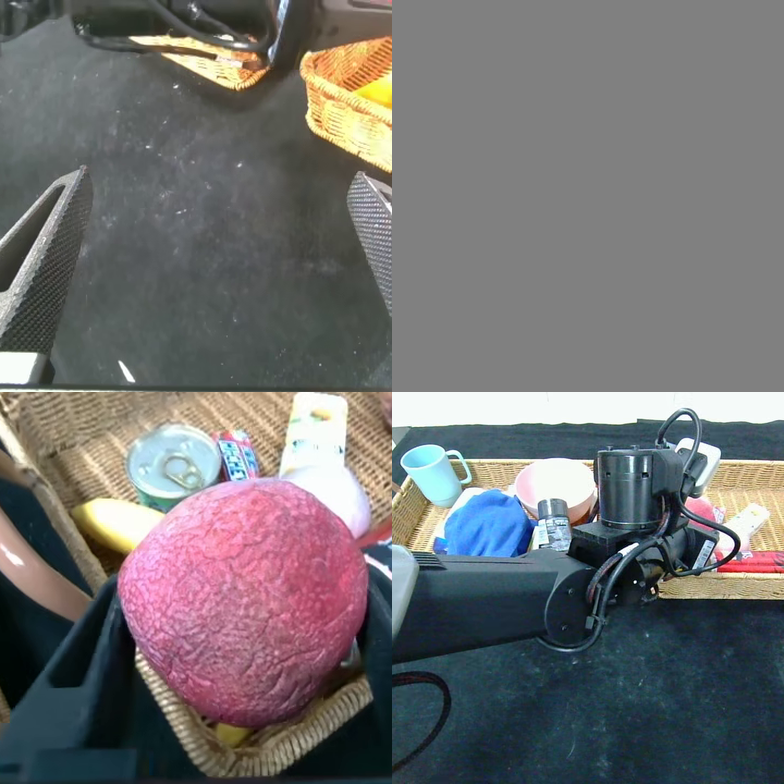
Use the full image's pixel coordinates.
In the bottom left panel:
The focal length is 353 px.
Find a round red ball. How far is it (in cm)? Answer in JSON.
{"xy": [245, 599], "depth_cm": 8.0}
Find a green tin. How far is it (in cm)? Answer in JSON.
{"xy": [173, 464], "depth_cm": 23.1}
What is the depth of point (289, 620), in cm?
8.0
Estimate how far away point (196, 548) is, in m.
0.084
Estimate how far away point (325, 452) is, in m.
0.226
